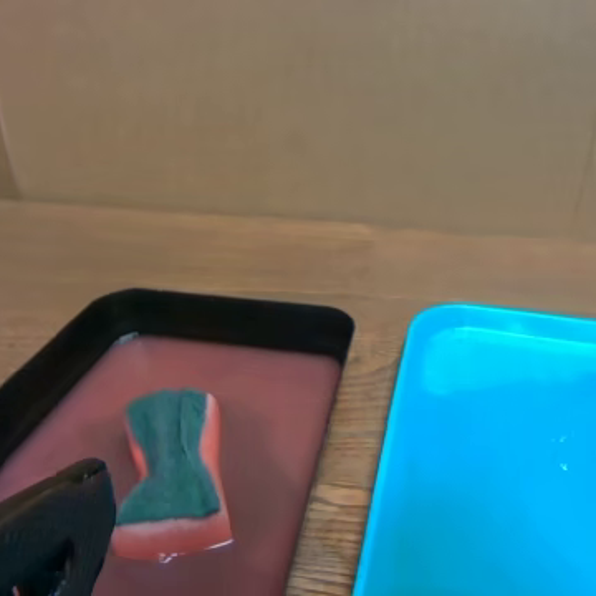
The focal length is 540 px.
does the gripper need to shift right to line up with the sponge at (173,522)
Nope
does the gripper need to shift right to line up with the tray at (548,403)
Yep
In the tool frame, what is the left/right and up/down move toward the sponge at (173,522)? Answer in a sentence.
The sideways and vertical offset from the gripper's axis to the sponge at (173,522) is 9.2 cm left and 12.5 cm down.
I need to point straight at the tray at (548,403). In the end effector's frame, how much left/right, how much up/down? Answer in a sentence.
The in-plane displacement from the gripper axis to the tray at (548,403) amounts to 11.6 cm right and 14.9 cm down.
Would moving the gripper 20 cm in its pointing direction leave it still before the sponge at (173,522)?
Nope
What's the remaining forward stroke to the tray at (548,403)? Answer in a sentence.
Only counting the approach direction, the tray at (548,403) is forward of the fingertip plane by 22.4 cm.
